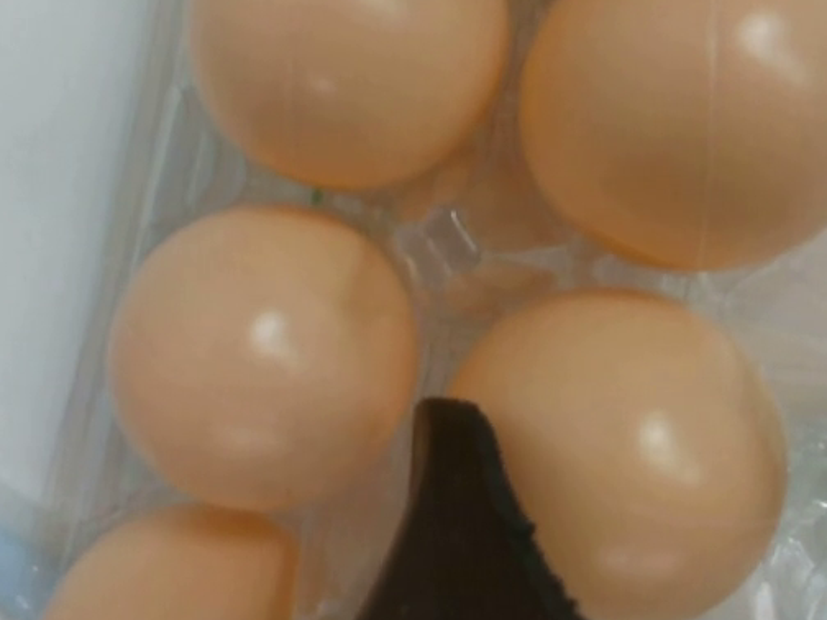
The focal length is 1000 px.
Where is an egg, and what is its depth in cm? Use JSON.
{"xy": [622, 453], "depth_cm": 11.6}
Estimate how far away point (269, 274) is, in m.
0.136
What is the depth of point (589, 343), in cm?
12.3
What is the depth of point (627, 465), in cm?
11.6
